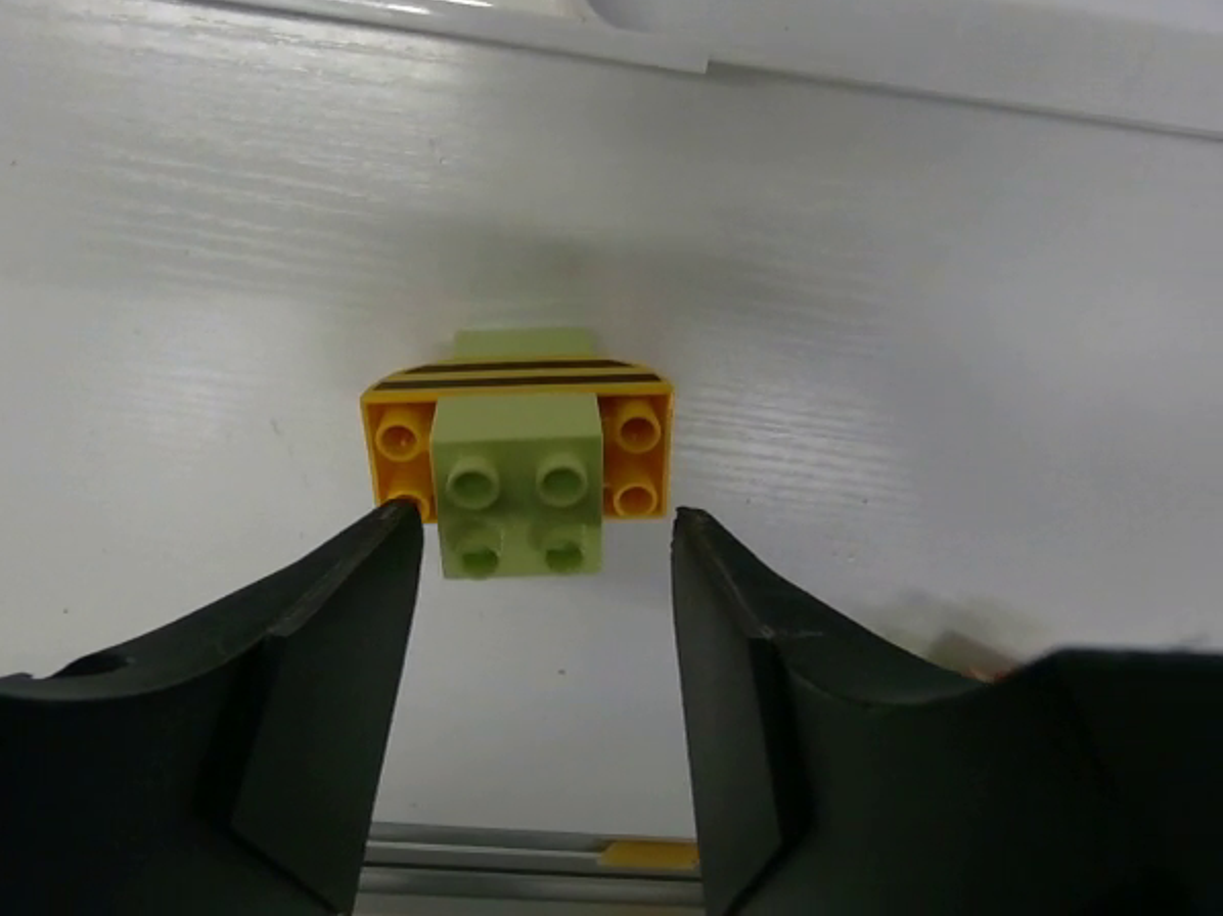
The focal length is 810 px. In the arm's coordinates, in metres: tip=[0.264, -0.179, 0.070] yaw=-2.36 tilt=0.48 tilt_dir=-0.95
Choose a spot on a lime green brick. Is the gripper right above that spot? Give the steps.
Lime green brick: at (514, 483)
Where the gripper would land: (535, 516)
Error right in the image ~ -0.004 m
Error up in the image ~ 0.006 m
Image right, in the arm's axes = (cos(yaw), sin(yaw)) = (cos(-2.36), sin(-2.36)) = (-0.710, -0.704)
Image up, in the arm's axes = (-sin(yaw), cos(yaw)) = (0.704, -0.710)
Move = error right * image right + error up * image up = -0.004 * (-0.710, -0.704) + 0.006 * (0.704, -0.710) = (0.007, -0.001) m
Goal = tip + move = (0.264, -0.179) + (0.007, -0.001) = (0.271, -0.180) m
Distance to move = sqrt(0.007**2 + (-0.001)**2) = 0.007 m
Lined up (within 0.02 m)? 0.007 < 0.02, so yes
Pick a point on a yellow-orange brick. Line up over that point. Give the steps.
Yellow-orange brick: at (401, 456)
Where the gripper would land: (535, 516)
Error right in the image ~ -0.025 m
Error up in the image ~ 0.006 m
Image right, in the arm's axes = (cos(yaw), sin(yaw)) = (cos(-2.36), sin(-2.36)) = (-0.710, -0.704)
Image up, in the arm's axes = (-sin(yaw), cos(yaw)) = (0.704, -0.710)
Move = error right * image right + error up * image up = -0.025 * (-0.710, -0.704) + 0.006 * (0.704, -0.710) = (0.022, 0.013) m
Goal = tip + move = (0.264, -0.179) + (0.022, 0.013) = (0.286, -0.166) m
Distance to move = sqrt(0.022**2 + 0.013**2) = 0.026 m
Lined up before the move (within 0.02 m)? 0.026 >= 0.02, so no
